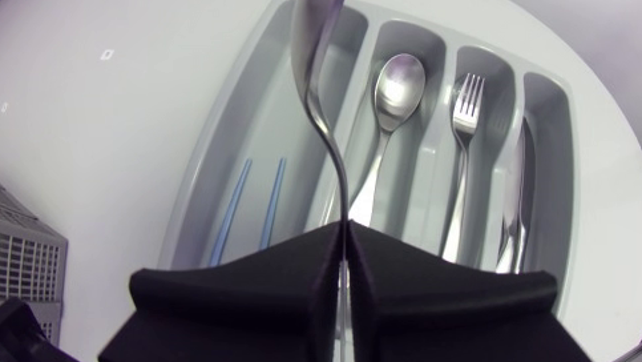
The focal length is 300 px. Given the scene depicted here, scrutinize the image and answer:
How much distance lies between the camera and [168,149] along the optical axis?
238 millimetres

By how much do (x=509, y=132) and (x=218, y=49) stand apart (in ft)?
0.903

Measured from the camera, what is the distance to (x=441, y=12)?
29.1 cm

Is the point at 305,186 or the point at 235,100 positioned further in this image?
the point at 305,186

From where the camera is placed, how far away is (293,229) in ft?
0.719

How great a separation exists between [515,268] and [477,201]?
0.225 ft

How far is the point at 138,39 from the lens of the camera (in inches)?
10.75

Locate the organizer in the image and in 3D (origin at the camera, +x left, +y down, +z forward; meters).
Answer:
[218, 190], at (0.075, 0.008, 0.214)

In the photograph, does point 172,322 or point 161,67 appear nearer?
point 172,322

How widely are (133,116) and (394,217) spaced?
25.2 centimetres

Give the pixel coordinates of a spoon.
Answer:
[321, 44]

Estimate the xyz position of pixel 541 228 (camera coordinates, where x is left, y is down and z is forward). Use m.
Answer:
(-0.183, 0.045, 0.203)

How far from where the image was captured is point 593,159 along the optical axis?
0.245 meters

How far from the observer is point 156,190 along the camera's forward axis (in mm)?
228

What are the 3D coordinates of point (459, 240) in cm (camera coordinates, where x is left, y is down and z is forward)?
(-10.7, 4.9, 21.7)

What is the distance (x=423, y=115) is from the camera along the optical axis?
0.744 feet

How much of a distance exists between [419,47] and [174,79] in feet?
0.751

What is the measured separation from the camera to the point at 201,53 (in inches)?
10.48

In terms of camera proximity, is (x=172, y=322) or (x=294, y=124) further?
(x=294, y=124)
